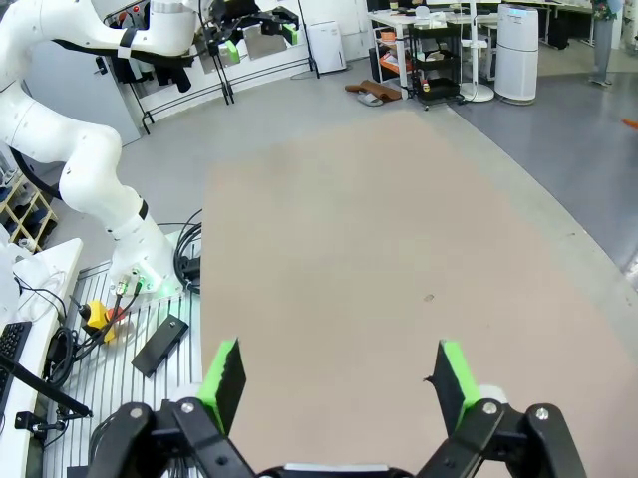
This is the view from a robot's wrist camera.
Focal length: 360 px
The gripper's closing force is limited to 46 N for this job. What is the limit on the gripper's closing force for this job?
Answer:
The gripper's closing force is limited to 46 N.
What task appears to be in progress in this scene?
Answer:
No manipulation task is evident, as the gripper is open and empty above a bare brown surface.
Compute the norm of the vector from the table located at (358, 249) to the spot at (515, 203). Tell me briefly.
Answer:
Somewhere around 160.5 centimeters.
What depth would a depth sensor at the camera report for the spot at (526, 257)? Tell me briefly.
Answer:
The spot at (526, 257) sits about 51.6 centimeters away.
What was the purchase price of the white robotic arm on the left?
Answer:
The purchase price of the robotic arm cannot be determined from the photo.
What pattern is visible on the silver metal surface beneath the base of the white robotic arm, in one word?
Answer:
Striped
What distance is the spot at (309, 383) from the camera at? Tell me briefly.
Answer:
45.1 centimeters from the camera.
